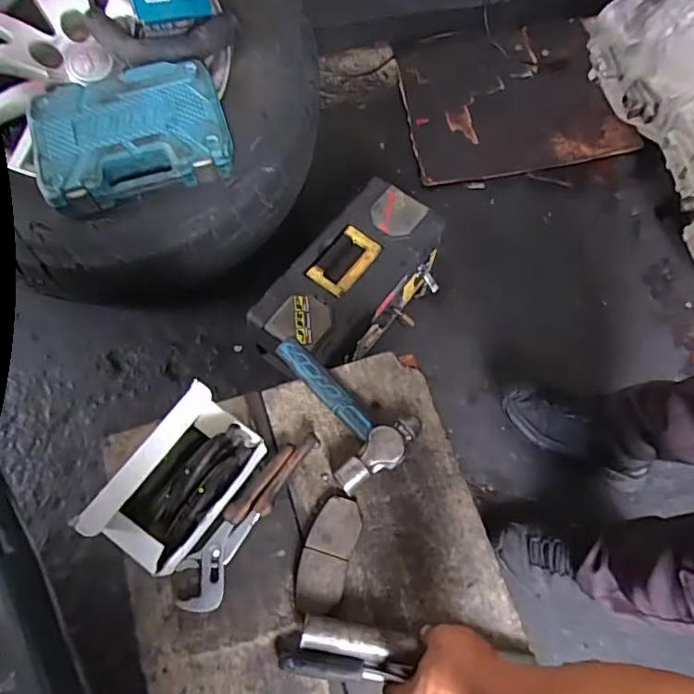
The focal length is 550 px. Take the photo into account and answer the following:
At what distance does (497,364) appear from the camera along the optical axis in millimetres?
1047

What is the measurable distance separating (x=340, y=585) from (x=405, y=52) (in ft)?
3.836

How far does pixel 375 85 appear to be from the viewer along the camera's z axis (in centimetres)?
124.8

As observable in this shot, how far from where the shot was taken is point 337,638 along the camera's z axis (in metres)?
0.563

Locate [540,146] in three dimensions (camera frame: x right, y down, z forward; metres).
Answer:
(0.428, -0.442, 1.213)

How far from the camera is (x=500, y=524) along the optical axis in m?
0.925

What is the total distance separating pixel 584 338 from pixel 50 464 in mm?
1008

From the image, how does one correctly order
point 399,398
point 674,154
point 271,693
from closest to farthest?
1. point 271,693
2. point 399,398
3. point 674,154

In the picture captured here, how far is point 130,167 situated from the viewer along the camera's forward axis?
773 mm

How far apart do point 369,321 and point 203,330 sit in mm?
328

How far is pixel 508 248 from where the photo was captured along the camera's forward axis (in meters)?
1.145

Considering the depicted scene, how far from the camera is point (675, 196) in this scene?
3.817 ft

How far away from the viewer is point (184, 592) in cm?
58.9

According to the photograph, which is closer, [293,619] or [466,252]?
[293,619]

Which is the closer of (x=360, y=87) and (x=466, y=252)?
(x=466, y=252)

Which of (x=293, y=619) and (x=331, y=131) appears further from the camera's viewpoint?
(x=331, y=131)

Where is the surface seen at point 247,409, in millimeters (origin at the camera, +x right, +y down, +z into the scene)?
(-122, 77, 674)

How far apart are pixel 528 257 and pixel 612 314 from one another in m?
0.200

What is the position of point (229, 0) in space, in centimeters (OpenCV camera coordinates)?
(-18.7, -54.9, 87.1)

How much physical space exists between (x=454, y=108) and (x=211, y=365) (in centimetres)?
79.9

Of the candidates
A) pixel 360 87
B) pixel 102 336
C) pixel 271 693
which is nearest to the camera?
pixel 271 693

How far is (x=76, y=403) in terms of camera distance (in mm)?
959

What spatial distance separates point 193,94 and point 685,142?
3.035 feet
